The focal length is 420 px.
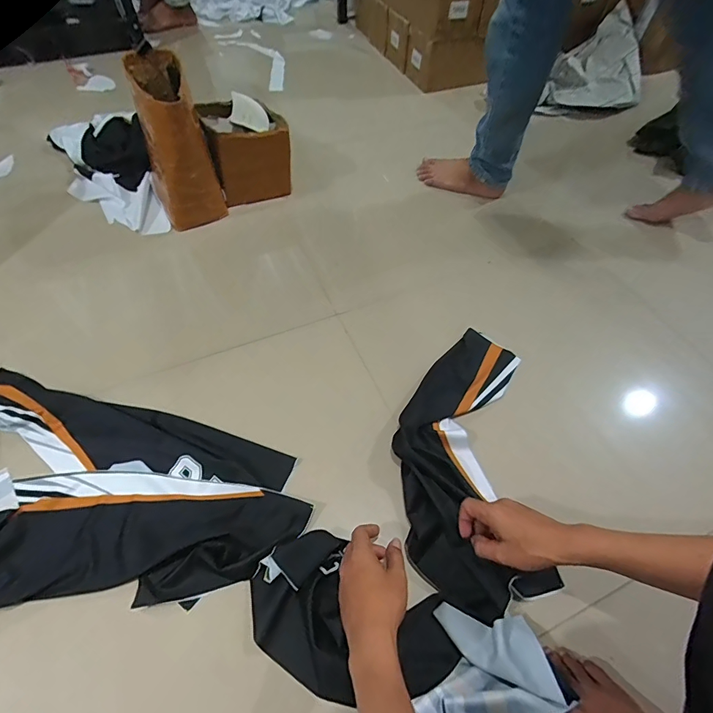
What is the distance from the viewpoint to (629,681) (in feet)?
1.67

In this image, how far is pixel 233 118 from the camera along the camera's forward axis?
93.7 centimetres

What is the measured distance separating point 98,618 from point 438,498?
1.558 ft

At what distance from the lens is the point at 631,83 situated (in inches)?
47.26

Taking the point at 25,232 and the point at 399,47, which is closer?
the point at 25,232

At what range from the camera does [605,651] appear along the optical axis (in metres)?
0.53

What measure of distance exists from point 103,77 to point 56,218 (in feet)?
2.03

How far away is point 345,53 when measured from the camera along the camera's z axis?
1.42 meters

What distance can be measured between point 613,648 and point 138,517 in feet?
2.16

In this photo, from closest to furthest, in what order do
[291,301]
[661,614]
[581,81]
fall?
1. [661,614]
2. [291,301]
3. [581,81]

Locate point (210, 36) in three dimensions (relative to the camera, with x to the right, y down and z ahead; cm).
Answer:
(-50.0, -109.5, 143.4)

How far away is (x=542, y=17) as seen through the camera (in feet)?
2.26

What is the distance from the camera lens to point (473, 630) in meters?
0.52

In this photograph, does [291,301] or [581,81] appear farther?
[581,81]

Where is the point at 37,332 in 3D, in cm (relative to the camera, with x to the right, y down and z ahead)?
(-58.3, -4.4, 76.5)

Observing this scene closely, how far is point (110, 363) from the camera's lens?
72.7 centimetres

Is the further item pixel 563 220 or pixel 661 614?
pixel 563 220

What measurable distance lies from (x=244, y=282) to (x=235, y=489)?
0.42 metres

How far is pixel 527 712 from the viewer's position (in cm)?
47.3

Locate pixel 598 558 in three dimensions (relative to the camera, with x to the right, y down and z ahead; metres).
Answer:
(0.269, 0.225, 0.466)

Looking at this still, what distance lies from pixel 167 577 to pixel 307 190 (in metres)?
1.13

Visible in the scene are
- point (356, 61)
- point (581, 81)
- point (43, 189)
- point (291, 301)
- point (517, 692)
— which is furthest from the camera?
point (356, 61)

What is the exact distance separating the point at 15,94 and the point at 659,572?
1841 mm
